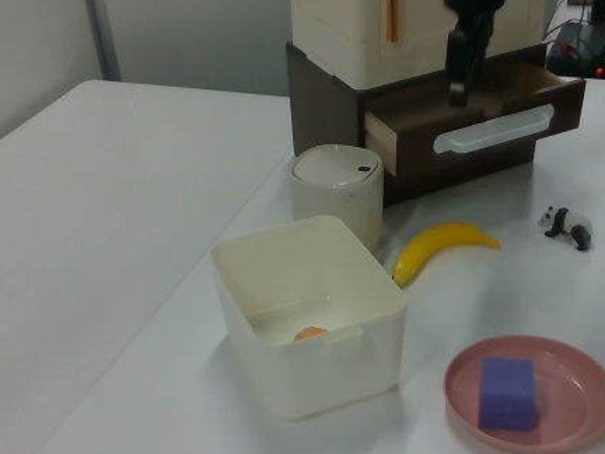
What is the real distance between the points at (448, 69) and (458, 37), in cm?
4.0
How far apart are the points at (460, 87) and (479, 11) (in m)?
0.092
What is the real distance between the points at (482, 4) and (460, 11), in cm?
2.7
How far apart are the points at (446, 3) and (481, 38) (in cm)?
6.0
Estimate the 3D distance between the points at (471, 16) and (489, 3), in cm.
2.5
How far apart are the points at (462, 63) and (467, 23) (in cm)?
5.0
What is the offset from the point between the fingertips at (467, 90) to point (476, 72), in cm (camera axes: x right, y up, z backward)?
1.8, 3.1, -2.6
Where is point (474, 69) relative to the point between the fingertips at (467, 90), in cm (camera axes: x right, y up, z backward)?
1.4, 3.4, -2.5
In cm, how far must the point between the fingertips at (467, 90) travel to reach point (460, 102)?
5.7
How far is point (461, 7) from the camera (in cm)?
101.9
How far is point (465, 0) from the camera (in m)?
1.011
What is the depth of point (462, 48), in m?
1.016
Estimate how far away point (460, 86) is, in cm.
106.2
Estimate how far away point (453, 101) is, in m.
1.079
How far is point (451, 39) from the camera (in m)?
1.016
